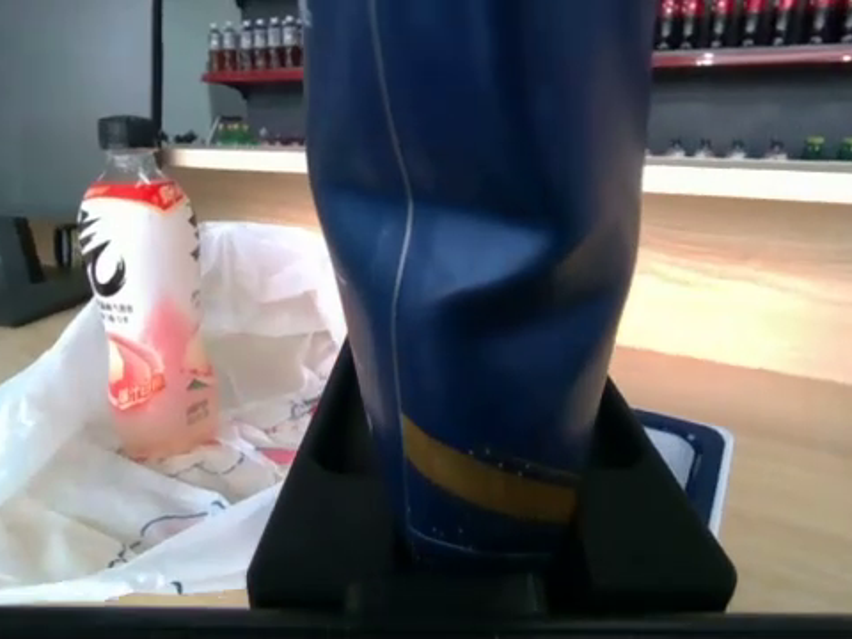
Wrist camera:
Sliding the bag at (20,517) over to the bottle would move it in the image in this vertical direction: up.
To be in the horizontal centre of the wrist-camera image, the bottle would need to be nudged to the right.
